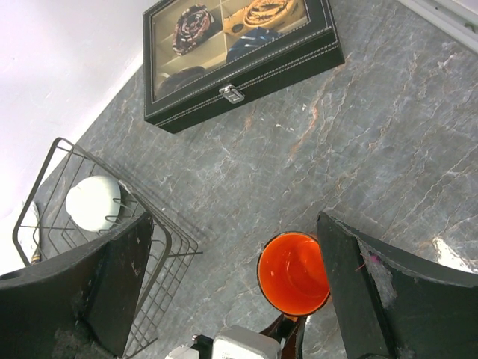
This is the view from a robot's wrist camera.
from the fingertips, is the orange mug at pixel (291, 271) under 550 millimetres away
Yep.
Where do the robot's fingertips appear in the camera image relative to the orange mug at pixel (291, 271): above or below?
Above.
